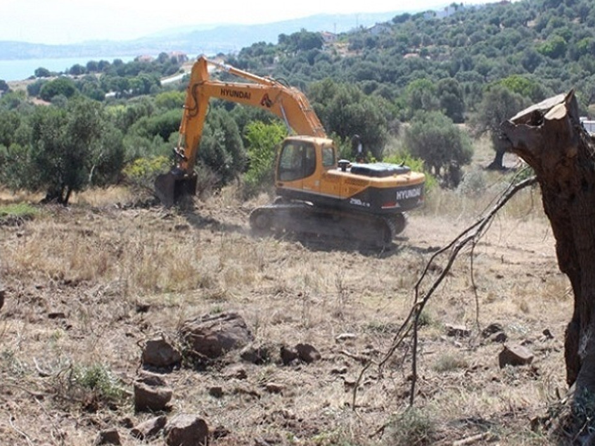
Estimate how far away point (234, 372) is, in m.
8.078
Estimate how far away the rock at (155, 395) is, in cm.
699.6
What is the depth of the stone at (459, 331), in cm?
988.3
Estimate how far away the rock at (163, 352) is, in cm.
825.8
